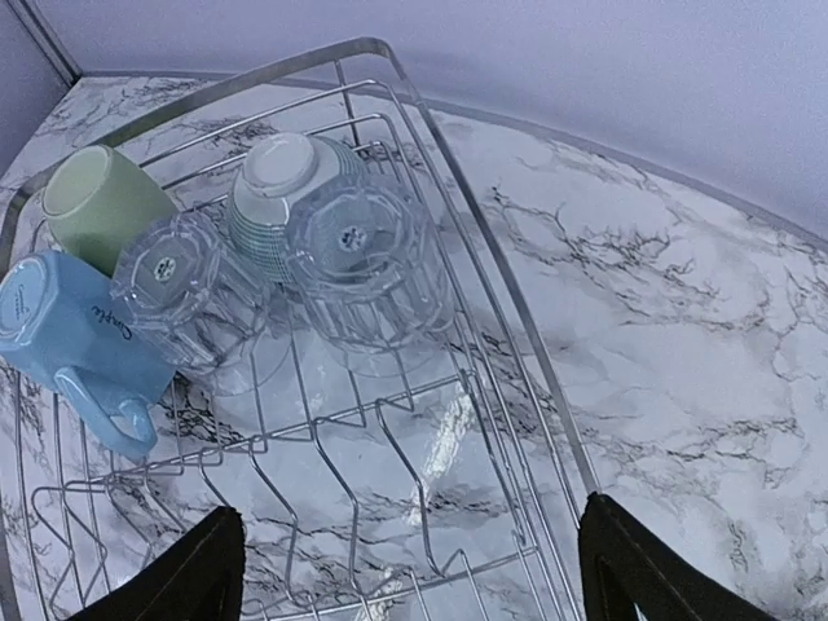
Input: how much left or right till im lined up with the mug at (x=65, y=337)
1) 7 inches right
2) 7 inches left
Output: 2)
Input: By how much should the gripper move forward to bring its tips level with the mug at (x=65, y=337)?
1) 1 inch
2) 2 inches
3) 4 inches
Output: 3)
